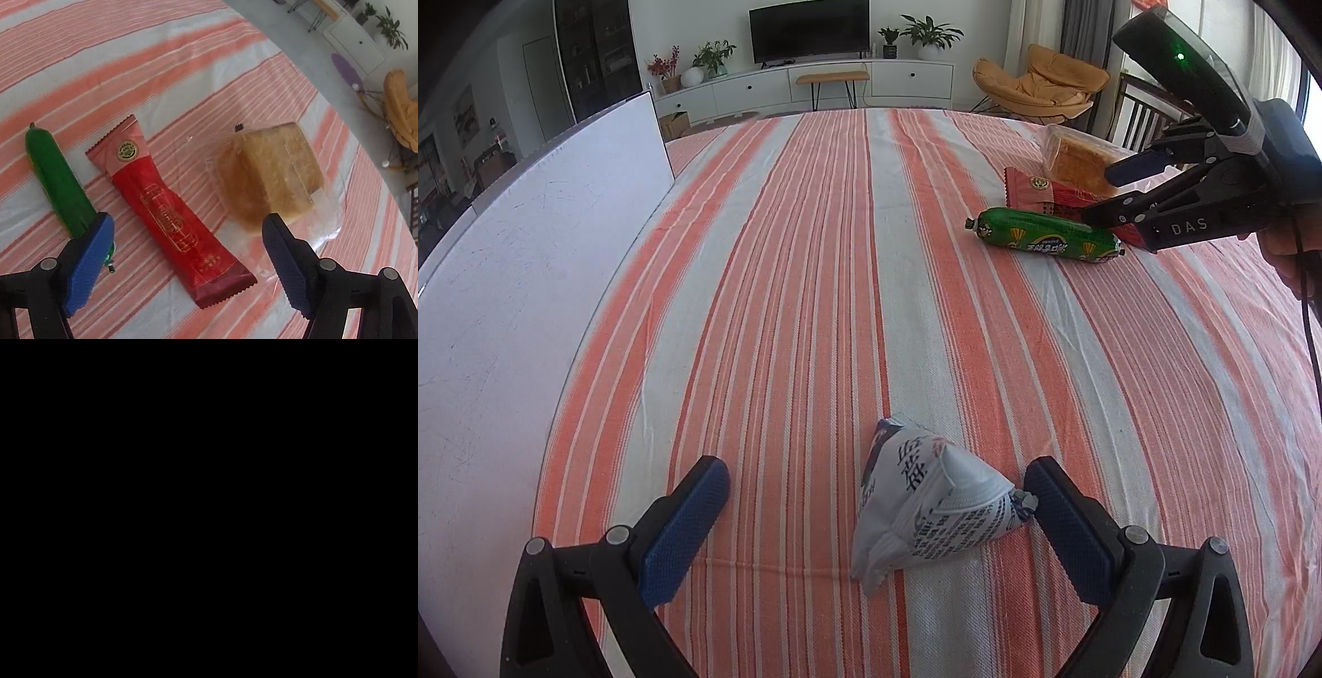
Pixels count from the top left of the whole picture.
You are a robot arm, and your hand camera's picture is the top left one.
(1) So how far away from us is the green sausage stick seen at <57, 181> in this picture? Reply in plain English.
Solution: I'd estimate 11.0 centimetres.
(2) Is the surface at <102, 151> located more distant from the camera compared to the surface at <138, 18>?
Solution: No
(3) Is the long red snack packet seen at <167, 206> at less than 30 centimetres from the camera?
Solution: Yes
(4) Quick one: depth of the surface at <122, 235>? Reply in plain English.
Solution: Roughly 13.5 centimetres from the viewpoint.
